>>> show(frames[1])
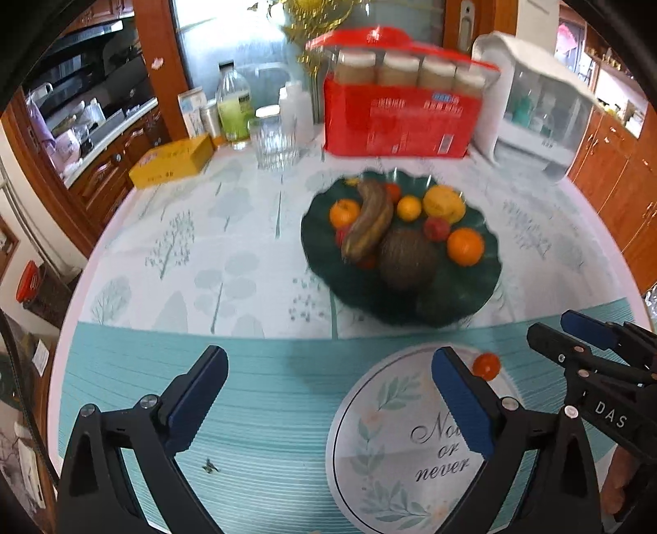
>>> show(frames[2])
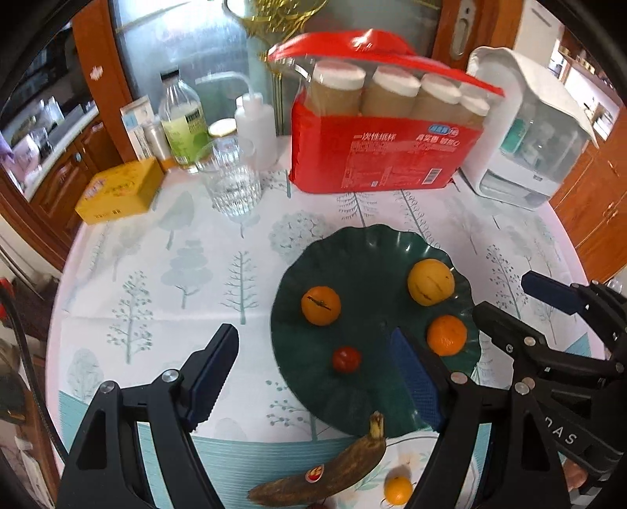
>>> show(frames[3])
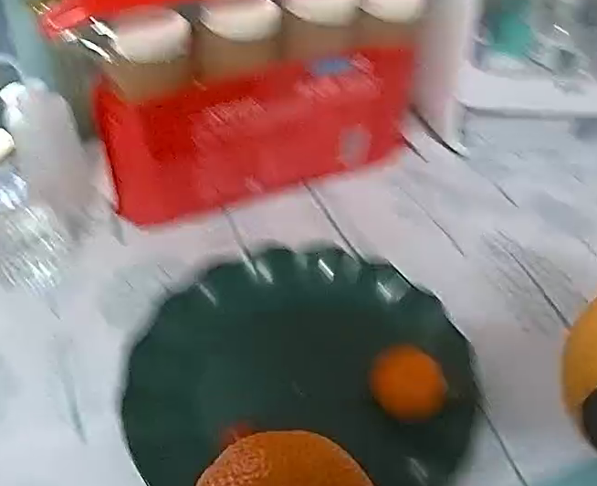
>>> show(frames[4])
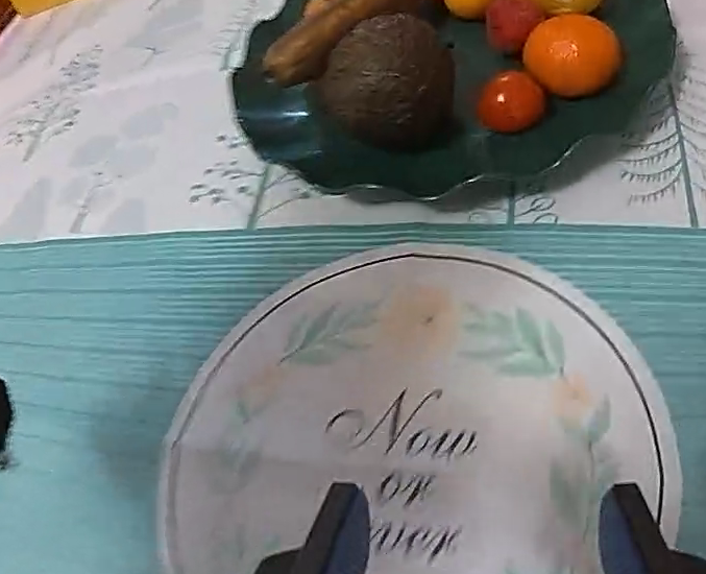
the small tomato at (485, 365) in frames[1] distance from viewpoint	18.9 centimetres
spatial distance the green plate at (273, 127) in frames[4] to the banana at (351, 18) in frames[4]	6.8 centimetres
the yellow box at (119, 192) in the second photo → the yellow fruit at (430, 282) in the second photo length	47.6 centimetres
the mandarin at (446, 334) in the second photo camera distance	21.6 centimetres
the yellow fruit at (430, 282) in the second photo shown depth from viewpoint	23.1 centimetres
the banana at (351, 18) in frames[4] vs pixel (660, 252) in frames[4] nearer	pixel (660, 252) in frames[4]
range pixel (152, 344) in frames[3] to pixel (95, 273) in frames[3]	11.8 centimetres
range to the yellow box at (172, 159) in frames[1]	38.5 centimetres
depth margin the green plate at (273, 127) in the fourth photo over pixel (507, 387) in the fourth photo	9.0 centimetres
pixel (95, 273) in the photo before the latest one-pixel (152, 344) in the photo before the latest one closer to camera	pixel (152, 344) in the photo before the latest one
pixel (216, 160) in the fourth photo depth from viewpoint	35.3 centimetres
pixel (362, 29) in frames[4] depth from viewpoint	27.7 centimetres
